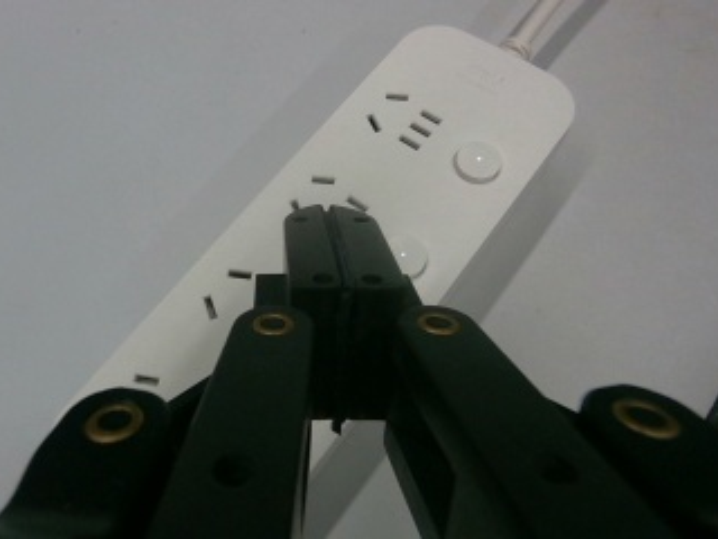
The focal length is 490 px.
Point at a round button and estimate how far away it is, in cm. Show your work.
Location: (479, 162)
Opposite edges: (454, 162), (501, 162)
Apparent size = 501 - 454 = 47 px
Real size ≈ 1.5 cm
Distance from the camera = focal length · real size / apparent size = 490 · 1.5 / 47 = 15.6 cm
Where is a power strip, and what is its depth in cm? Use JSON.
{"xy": [425, 153], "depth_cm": 16.4}
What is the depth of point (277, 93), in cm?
21.8
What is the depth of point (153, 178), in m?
0.208
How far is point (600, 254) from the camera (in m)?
0.176
